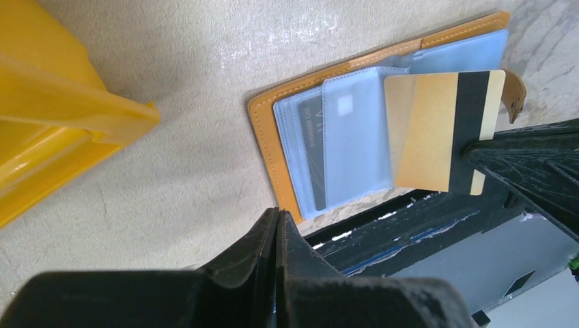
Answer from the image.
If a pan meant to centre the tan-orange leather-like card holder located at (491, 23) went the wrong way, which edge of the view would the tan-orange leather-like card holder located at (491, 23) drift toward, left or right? right
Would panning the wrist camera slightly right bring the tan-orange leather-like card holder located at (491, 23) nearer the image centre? yes
